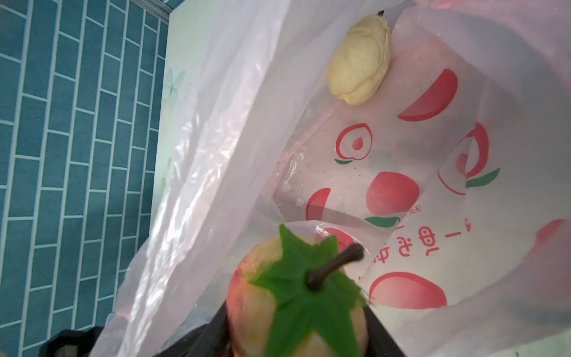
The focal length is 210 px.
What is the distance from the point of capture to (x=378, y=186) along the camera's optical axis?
0.253 metres

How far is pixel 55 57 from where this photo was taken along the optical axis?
0.509 m

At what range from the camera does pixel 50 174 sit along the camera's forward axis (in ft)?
1.661

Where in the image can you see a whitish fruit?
(359, 61)

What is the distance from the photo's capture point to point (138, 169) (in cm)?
64.9

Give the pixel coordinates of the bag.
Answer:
(504, 135)

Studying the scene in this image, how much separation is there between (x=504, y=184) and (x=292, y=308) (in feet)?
0.779

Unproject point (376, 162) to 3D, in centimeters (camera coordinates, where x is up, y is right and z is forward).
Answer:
(1.8, 11.2, 25.6)

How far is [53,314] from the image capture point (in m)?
0.517

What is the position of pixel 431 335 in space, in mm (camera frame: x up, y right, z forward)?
(-151, 150, 208)

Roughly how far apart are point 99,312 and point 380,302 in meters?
0.745

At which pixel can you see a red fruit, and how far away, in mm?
(271, 312), 61 mm

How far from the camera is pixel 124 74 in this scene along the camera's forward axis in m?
0.614

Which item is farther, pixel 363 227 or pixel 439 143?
pixel 363 227

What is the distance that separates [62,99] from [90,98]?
51 mm

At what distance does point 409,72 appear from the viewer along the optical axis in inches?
9.55

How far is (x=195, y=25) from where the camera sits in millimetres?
556

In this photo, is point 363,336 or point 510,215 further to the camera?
point 510,215

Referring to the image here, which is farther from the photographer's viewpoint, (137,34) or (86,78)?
(137,34)

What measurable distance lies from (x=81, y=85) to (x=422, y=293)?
2.638 ft
